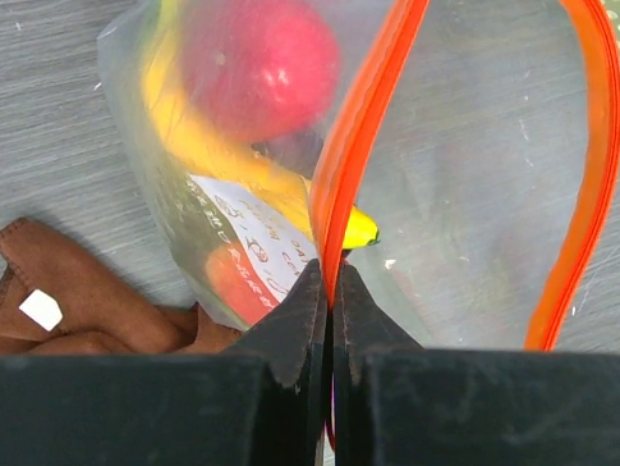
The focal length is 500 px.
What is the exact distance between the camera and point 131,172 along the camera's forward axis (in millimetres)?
342

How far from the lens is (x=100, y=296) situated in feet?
1.113

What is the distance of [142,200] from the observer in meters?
0.348

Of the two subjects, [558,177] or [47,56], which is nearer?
[47,56]

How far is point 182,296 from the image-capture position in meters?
0.368

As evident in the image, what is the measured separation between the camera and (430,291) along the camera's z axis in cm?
40.7

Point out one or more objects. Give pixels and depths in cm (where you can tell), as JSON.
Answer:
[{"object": "zip-top bag", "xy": [476, 186], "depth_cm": 39.5}, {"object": "yellow banana", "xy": [201, 141]}, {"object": "red apple", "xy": [258, 58]}, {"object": "zipper", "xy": [367, 122]}]

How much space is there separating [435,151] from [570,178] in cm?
12.8

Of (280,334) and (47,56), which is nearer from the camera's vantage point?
(280,334)

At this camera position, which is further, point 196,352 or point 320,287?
point 196,352

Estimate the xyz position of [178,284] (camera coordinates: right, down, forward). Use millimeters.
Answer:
(-94, 37, 366)

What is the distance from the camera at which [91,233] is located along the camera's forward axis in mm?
347

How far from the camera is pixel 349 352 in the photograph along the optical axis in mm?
82

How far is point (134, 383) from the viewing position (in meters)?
0.035

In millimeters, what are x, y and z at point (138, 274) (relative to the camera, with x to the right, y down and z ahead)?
(-120, 29, 359)

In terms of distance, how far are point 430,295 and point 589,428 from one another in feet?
1.269

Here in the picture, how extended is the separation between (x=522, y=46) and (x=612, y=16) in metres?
0.064

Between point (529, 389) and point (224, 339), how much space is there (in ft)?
1.084
